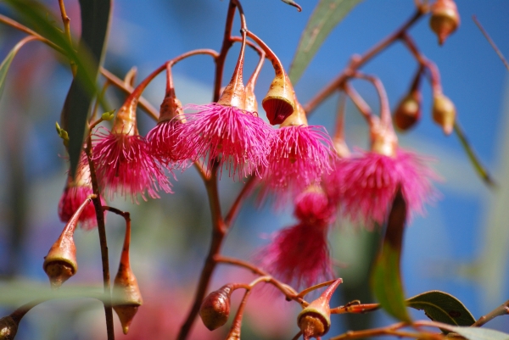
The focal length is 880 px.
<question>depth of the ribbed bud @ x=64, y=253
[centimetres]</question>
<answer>27.4 centimetres</answer>
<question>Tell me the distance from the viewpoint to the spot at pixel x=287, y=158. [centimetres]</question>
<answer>33.2 centimetres</answer>
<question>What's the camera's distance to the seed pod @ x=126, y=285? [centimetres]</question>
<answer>29.6 centimetres</answer>
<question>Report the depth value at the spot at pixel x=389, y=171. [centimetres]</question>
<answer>40.8 centimetres</answer>
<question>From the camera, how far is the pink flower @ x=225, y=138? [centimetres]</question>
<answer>31.0 centimetres</answer>
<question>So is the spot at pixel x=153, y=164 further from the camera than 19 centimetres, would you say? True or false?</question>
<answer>true</answer>
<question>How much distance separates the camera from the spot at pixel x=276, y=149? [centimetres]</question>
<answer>32.4 centimetres</answer>
